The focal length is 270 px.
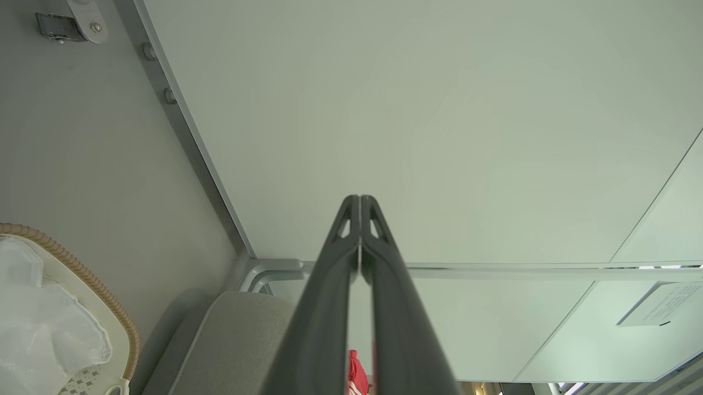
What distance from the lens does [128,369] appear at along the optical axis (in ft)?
1.207

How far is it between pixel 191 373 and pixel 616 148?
3.315ft

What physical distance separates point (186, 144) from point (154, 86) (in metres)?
0.155

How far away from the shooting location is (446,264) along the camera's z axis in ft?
2.764

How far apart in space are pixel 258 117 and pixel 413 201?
1.415 feet

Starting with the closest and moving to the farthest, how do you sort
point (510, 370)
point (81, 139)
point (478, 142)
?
point (81, 139)
point (478, 142)
point (510, 370)

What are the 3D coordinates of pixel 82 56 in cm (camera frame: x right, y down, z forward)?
(-47.2, -23.2, 43.6)

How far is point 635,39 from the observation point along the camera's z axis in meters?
0.434

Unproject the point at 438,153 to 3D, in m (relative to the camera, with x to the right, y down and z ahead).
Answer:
(0.198, -0.079, 0.610)

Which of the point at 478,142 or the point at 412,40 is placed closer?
the point at 412,40

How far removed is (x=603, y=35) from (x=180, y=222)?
97.2 cm

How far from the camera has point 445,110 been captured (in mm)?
547

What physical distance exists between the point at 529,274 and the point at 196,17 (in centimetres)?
111.3

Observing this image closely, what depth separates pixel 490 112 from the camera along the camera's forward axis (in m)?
0.540

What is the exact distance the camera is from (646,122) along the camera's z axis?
1.681 ft

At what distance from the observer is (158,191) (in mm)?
602

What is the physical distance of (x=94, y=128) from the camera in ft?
1.510

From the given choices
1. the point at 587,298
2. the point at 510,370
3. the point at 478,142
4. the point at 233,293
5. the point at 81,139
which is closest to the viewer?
the point at 81,139

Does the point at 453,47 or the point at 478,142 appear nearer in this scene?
the point at 453,47

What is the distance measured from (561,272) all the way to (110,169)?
4.013 ft

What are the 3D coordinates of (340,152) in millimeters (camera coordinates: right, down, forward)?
(-26, -84, 630)

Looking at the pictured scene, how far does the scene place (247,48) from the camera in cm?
50.7
